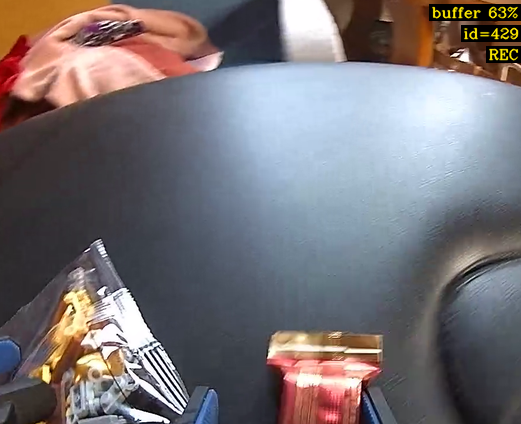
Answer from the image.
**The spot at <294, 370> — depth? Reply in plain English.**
It's roughly 0.108 metres from the lens.

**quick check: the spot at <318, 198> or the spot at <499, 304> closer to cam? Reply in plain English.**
The spot at <499, 304>, it seems.

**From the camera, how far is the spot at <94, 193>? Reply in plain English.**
Depth: 0.220 metres.

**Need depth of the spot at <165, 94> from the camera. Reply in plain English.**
Close to 0.299 metres.

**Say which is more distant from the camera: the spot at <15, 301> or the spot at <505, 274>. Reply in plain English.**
I think the spot at <15, 301>.

